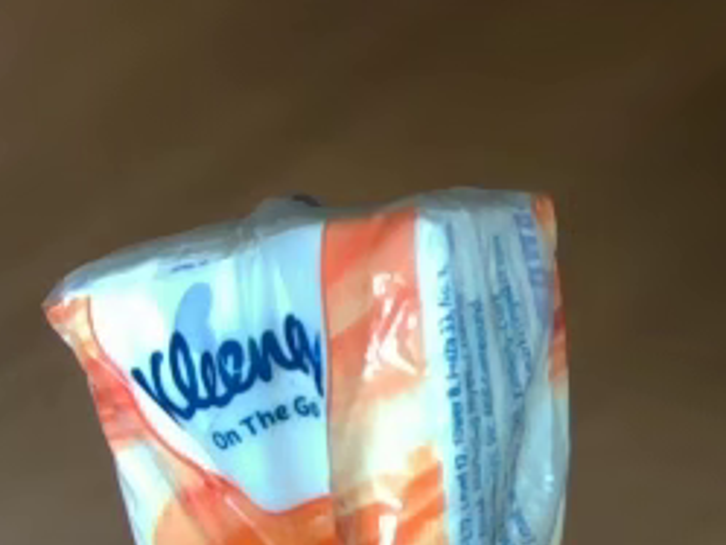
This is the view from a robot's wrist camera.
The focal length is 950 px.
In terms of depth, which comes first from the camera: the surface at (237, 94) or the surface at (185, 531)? the surface at (185, 531)
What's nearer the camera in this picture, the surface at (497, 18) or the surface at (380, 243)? the surface at (380, 243)
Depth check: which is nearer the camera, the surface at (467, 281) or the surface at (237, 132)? the surface at (467, 281)
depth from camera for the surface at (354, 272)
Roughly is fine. about 80 millimeters
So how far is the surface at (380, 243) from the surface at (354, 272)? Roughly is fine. about 3 millimeters
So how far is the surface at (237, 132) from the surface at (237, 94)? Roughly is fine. about 14 millimeters
